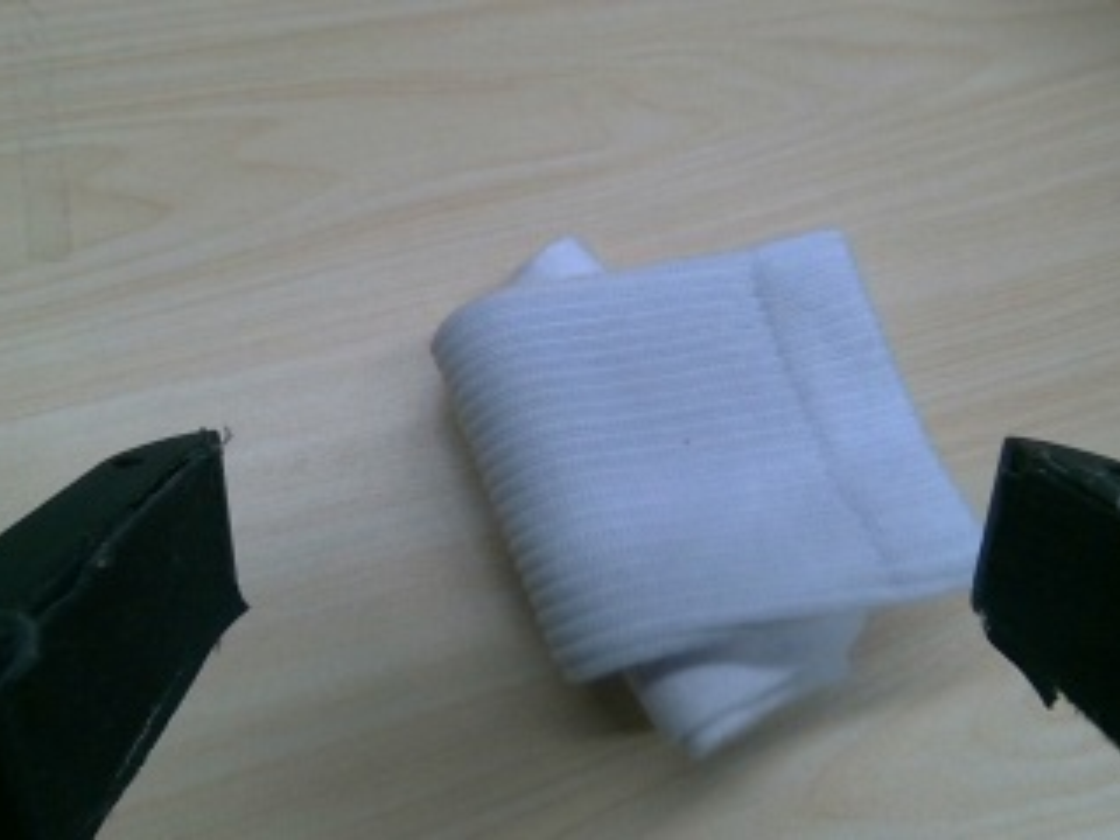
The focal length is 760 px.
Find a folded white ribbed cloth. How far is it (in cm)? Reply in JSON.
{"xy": [694, 474], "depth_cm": 13.0}
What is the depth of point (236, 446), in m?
0.164
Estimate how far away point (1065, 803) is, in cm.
14.8
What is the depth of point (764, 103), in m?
0.216
